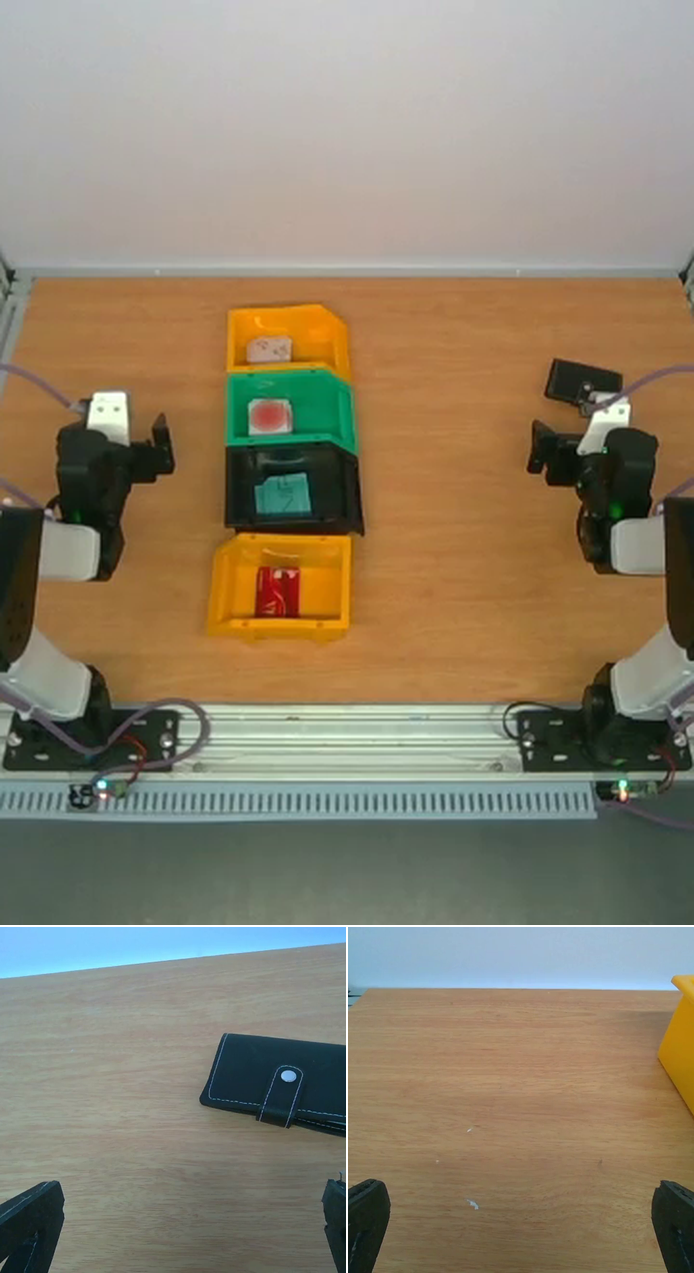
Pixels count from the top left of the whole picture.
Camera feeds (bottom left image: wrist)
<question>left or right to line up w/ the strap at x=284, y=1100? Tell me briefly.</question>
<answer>Relative to the end effector, the strap at x=284, y=1100 falls on the right.</answer>
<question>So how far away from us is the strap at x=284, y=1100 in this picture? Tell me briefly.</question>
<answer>The z-distance from the camera to the strap at x=284, y=1100 is 177 mm.</answer>
